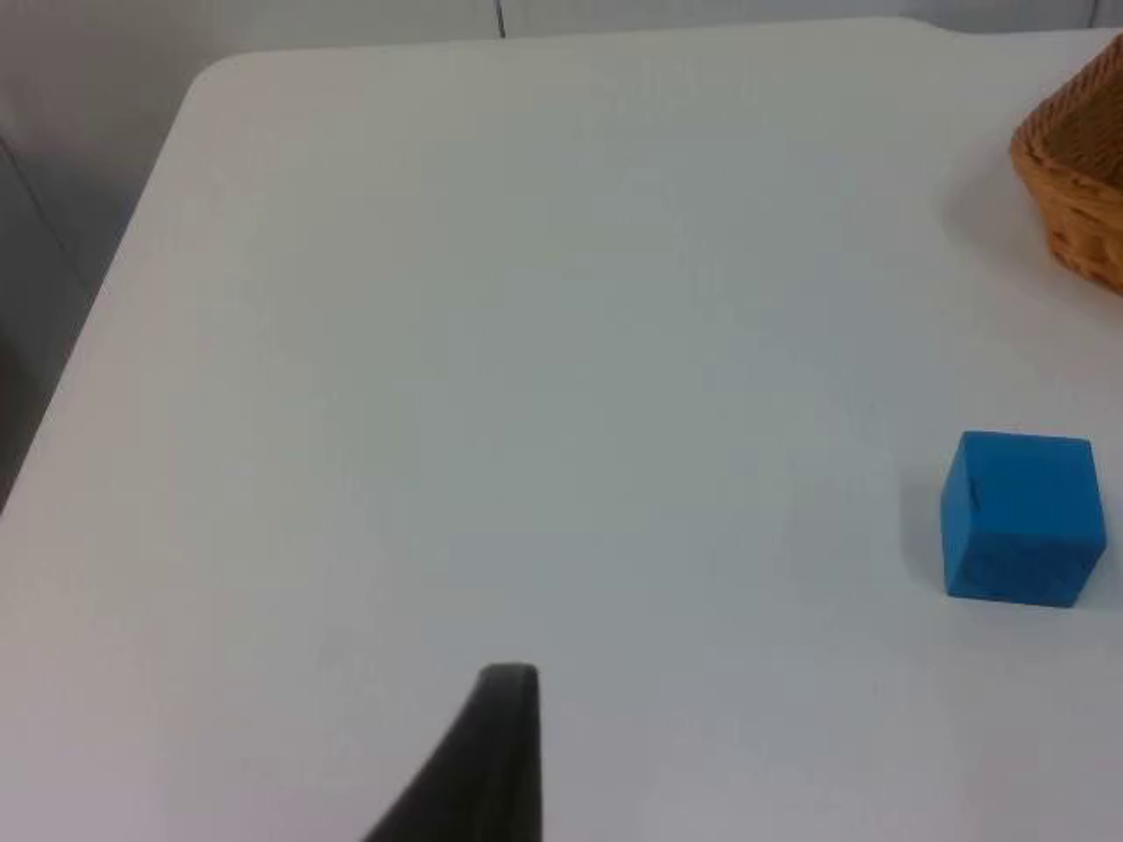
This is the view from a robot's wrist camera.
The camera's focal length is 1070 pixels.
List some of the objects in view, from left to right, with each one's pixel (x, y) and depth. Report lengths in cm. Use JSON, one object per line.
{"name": "blue cube", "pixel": [1022, 516], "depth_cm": 40.8}
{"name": "brown wicker basket", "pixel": [1067, 153], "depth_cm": 55.1}

